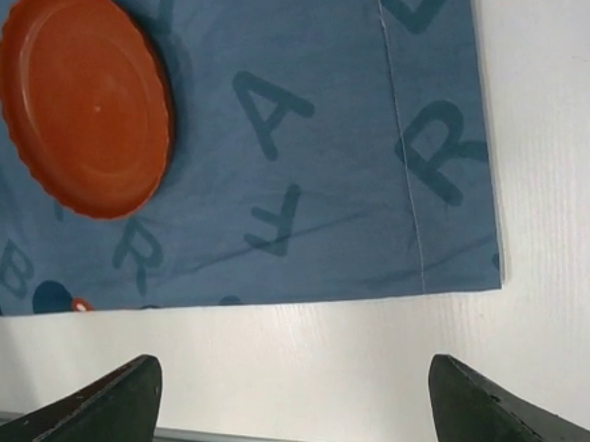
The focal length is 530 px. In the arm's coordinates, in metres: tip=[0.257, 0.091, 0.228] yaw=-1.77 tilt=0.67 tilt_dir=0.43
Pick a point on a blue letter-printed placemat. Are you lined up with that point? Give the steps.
Blue letter-printed placemat: pixel (329, 176)
Where the gripper would land if it went straight down: (441, 219)
Gap right in the image ≈ -0.077 m
Gap up in the image ≈ 0.021 m
Image right, in the arm's axes = (cos(yaw), sin(yaw)) = (cos(-1.77), sin(-1.77)) = (-0.198, -0.980)
Image up, in the arm's axes = (-sin(yaw), cos(yaw)) = (0.980, -0.198)
Move = gap right × image right + gap up × image up = -0.077 × (-0.198, -0.980) + 0.021 × (0.980, -0.198) = (0.036, 0.071) m
Target = tip + move = (0.257, 0.091) + (0.036, 0.071) = (0.293, 0.162) m
Length of the move = √(0.036² + 0.071²) = 0.080 m
Lined up (within 0.02 m)? 0.080 ≥ 0.02, so no
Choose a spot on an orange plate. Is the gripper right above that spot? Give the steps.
Orange plate: pixel (83, 83)
Where the gripper would land if it went straight down: (441, 219)
Gap right in the image ≈ -0.284 m
Gap up in the image ≈ 0.082 m
Image right, in the arm's axes = (cos(yaw), sin(yaw)) = (cos(-1.77), sin(-1.77)) = (-0.198, -0.980)
Image up, in the arm's axes = (-sin(yaw), cos(yaw)) = (0.980, -0.198)
Move = gap right × image right + gap up × image up = -0.284 × (-0.198, -0.980) + 0.082 × (0.980, -0.198) = (0.137, 0.262) m
Target = tip + move = (0.257, 0.091) + (0.137, 0.262) = (0.394, 0.353) m
Length of the move = √(0.137² + 0.262²) = 0.296 m
Lined up (within 0.02 m)? 0.296 ≥ 0.02, so no
